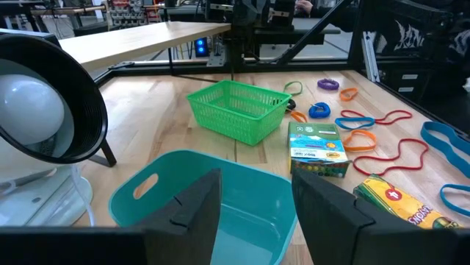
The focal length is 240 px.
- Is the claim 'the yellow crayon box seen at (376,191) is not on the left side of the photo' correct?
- yes
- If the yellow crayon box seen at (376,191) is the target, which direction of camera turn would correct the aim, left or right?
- right
